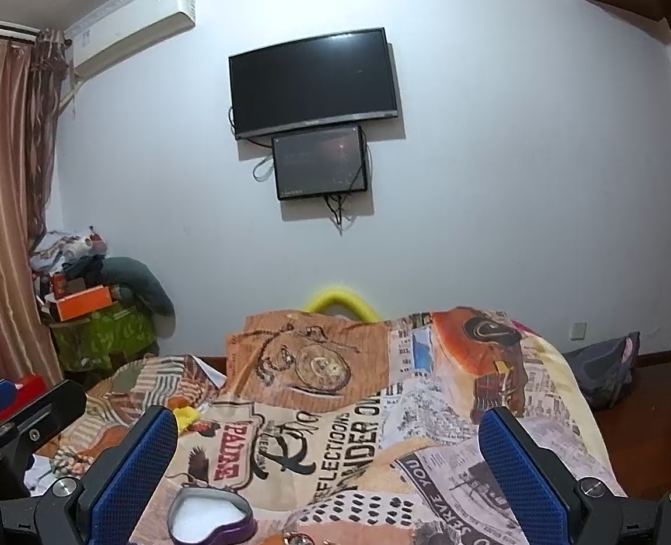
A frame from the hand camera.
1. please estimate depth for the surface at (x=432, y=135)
About 1471mm
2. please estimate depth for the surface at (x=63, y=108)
About 1721mm
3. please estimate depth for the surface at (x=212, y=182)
About 1675mm
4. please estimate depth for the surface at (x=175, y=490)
About 379mm
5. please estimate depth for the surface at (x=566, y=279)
About 1485mm
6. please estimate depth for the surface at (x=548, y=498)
About 65mm
